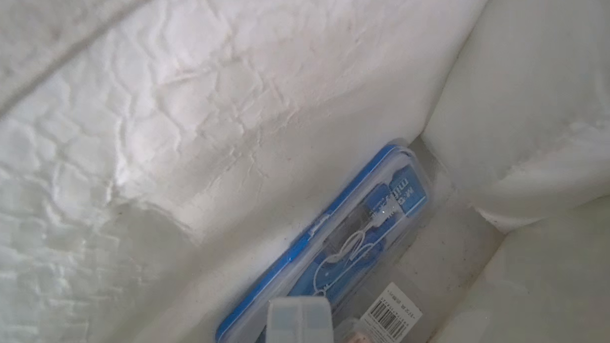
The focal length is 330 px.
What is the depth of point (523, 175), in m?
0.14
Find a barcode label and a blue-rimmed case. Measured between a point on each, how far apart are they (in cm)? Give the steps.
Barcode label: pixel (394, 314), depth ≈ 18.9 cm
Blue-rimmed case: pixel (328, 260), depth ≈ 17.7 cm
Offset in the image plane ≈ 4.9 cm
Depth offset = 18.9 − 17.7 = 1.2 cm
Straight-line distance = √(offset in the image plane² + depth offset²) = √(4.9² + 1.2²) = 5.0 cm
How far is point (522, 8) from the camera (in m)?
0.10
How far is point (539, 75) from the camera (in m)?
0.10
